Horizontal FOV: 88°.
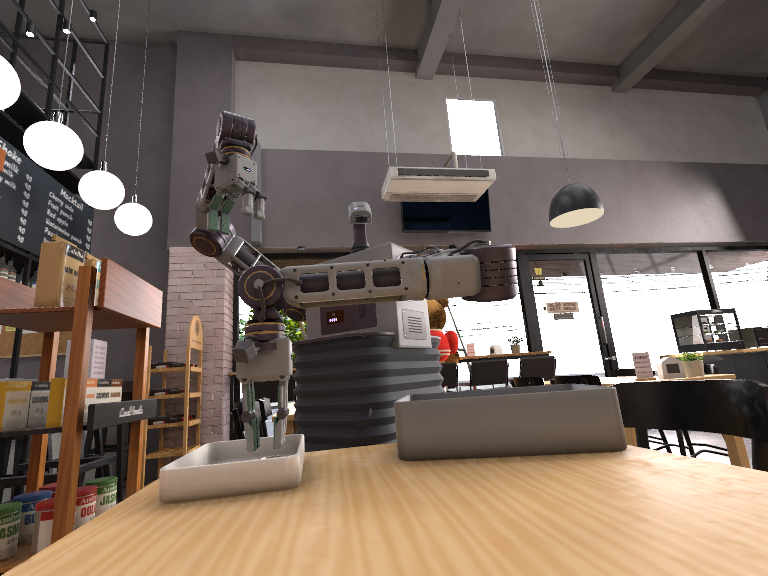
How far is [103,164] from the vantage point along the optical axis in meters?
3.130

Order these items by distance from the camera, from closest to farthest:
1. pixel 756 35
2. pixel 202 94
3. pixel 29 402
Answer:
1. pixel 29 402
2. pixel 202 94
3. pixel 756 35

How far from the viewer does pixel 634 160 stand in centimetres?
574.6

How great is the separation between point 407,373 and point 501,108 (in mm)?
5771

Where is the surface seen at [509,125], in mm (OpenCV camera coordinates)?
(1823, -2360, 5767)

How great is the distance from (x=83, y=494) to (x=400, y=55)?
5.888m

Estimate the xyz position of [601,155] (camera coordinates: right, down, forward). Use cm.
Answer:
(324.8, -197.9, 593.0)

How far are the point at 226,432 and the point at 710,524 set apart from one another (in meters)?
4.285

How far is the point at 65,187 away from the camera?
3933 millimetres

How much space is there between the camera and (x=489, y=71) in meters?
5.774

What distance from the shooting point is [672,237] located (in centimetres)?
554.2

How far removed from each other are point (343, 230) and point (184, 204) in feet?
5.912

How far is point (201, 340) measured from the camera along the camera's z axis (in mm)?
3929

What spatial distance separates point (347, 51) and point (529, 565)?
610.7 cm

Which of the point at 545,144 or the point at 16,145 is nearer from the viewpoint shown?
the point at 16,145

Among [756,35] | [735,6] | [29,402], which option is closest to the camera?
[29,402]

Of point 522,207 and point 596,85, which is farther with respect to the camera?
point 596,85

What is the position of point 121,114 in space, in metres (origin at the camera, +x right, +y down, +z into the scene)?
(-3.198, -2.114, 4.839)

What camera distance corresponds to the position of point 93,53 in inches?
195.23

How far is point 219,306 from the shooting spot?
4.100 meters

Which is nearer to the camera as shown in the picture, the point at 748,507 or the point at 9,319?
the point at 748,507

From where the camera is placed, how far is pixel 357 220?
121.8 cm

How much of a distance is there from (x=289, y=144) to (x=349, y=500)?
523.5 centimetres
